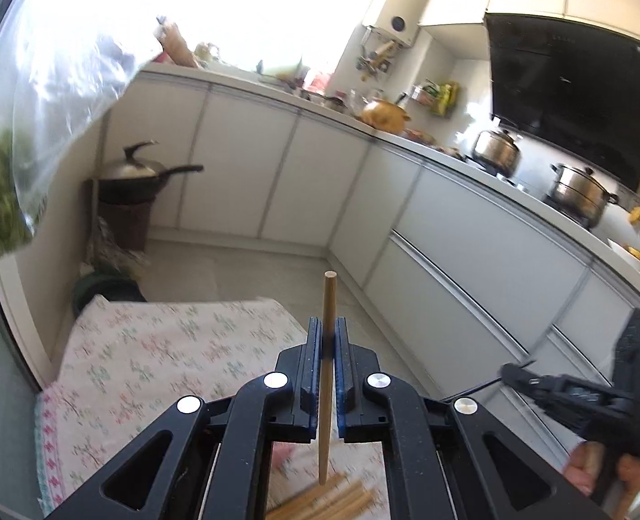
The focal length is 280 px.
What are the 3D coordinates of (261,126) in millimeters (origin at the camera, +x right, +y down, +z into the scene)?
(-247, -553, 1049)

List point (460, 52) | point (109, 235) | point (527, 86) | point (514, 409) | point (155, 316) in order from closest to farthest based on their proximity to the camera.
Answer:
point (155, 316), point (514, 409), point (109, 235), point (527, 86), point (460, 52)

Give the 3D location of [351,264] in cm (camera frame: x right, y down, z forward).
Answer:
(15.5, 2.4, 135.8)

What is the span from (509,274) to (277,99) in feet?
3.491

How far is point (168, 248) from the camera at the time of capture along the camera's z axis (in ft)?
3.701

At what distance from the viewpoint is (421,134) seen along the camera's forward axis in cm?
148.5

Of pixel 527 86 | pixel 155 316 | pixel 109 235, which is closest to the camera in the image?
pixel 155 316

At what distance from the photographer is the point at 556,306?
536 millimetres

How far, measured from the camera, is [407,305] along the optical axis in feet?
3.369

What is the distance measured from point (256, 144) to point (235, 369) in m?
0.930

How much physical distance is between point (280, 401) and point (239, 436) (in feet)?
0.067

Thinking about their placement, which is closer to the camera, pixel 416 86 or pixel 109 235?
pixel 109 235

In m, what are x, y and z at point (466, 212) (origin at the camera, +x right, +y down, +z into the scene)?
(0.484, -0.159, 0.825)

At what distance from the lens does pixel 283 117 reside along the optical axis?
106.3 centimetres

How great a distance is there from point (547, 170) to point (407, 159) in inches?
29.15

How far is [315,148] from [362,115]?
31.7cm

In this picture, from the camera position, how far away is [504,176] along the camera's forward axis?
94.1 centimetres

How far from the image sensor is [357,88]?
62.81 inches

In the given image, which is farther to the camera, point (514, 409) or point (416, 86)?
point (416, 86)

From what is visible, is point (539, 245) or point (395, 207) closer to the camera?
point (539, 245)

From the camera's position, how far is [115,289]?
27.84 inches

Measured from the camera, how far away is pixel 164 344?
0.442m

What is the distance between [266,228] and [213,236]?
264mm
